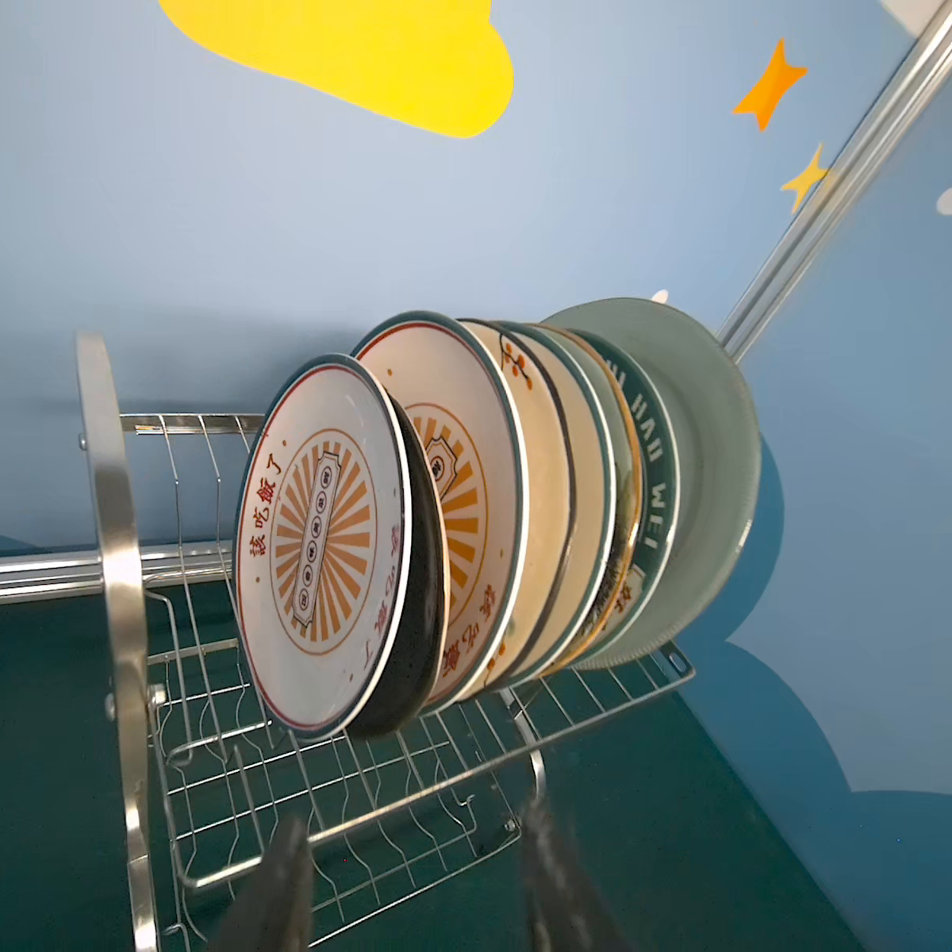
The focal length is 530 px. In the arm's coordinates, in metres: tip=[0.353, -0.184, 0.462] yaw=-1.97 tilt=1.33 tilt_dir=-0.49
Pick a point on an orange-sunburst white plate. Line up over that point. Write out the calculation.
Orange-sunburst white plate: at (321, 544)
Going straight down, the gripper lands: below the picture
Offset right in the picture ≈ -0.014 m
Offset up in the picture ≈ 0.161 m
Picture right, in the arm's axes = (cos(yaw), sin(yaw)) = (cos(-1.97), sin(-1.97)) = (-0.389, -0.921)
Picture up, in the arm's axes = (-sin(yaw), cos(yaw)) = (0.921, -0.389)
Move = offset right × picture right + offset up × picture up = -0.014 × (-0.389, -0.921) + 0.161 × (0.921, -0.389) = (0.154, -0.050) m
Goal = tip + move = (0.353, -0.184) + (0.154, -0.050) = (0.507, -0.234) m
Length of the move = √(0.154² + (-0.050)²) = 0.162 m
Lined up before the move (within 0.02 m)? 0.162 ≥ 0.02, so no
